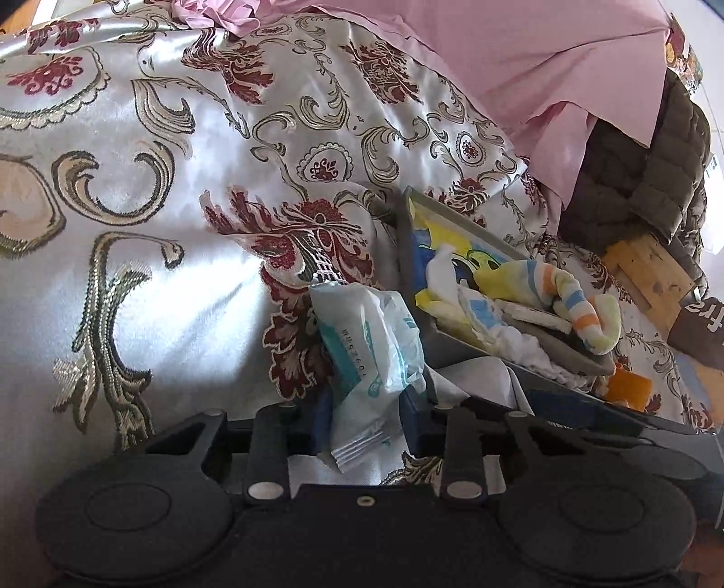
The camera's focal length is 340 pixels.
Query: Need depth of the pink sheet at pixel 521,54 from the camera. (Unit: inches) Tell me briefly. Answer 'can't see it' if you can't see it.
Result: It's 26.6 inches away.
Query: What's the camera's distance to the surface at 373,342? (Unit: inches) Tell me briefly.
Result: The depth is 5.3 inches.
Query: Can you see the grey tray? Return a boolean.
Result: true
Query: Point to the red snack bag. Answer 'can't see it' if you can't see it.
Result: can't see it
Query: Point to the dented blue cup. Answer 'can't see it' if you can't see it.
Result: can't see it
